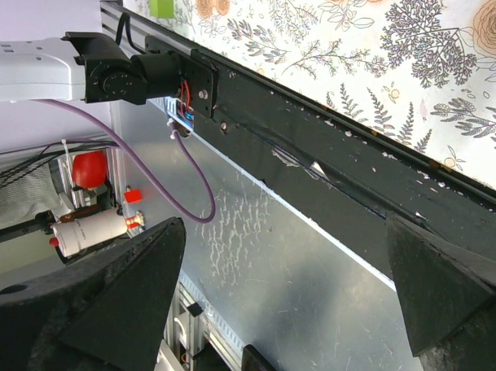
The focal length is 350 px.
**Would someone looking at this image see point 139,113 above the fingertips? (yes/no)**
Yes.

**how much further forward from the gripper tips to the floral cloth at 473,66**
Roughly 14.3 cm.

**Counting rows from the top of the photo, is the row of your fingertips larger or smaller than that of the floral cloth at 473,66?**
Larger.

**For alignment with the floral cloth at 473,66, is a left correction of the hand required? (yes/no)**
No.

